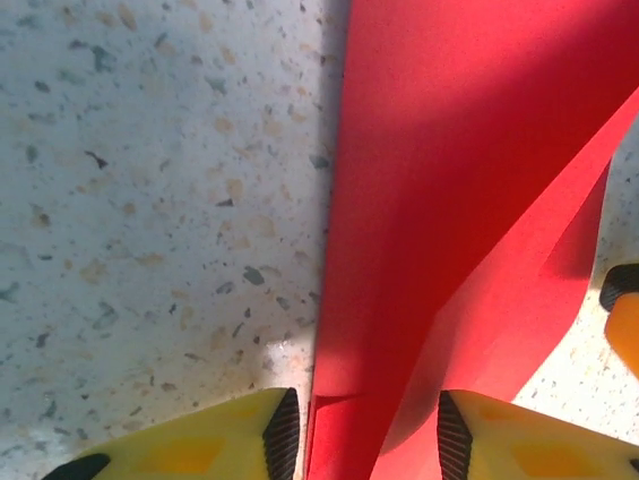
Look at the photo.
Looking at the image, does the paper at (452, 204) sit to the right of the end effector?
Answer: yes
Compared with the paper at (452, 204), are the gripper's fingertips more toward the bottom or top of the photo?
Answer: The gripper's fingertips are closer to the bottom edge than the paper at (452, 204).
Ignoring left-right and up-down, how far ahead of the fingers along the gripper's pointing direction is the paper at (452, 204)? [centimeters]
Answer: Roughly 3.3 centimeters ahead of the tips.
